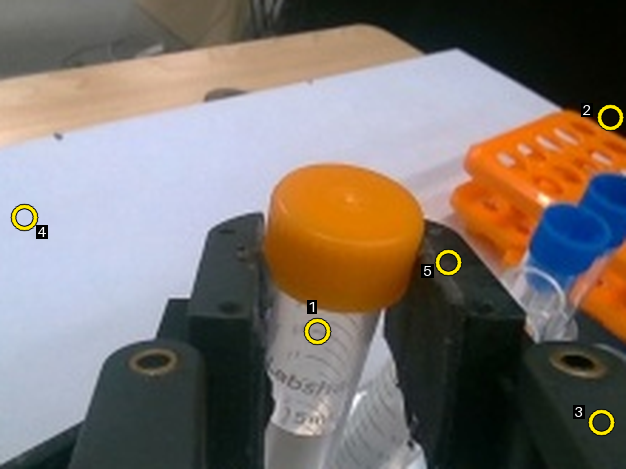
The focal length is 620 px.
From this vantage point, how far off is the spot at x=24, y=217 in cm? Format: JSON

{"answer_cm": 28.0}

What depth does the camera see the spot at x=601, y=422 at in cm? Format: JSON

{"answer_cm": 6.4}

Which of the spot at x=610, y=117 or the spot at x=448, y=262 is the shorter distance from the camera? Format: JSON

{"answer": "spot at x=448, y=262"}

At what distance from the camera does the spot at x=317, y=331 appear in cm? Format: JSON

{"answer_cm": 9.8}

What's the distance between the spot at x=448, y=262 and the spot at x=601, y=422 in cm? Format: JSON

{"answer_cm": 3.5}

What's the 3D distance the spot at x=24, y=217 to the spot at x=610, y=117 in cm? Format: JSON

{"answer_cm": 108.4}

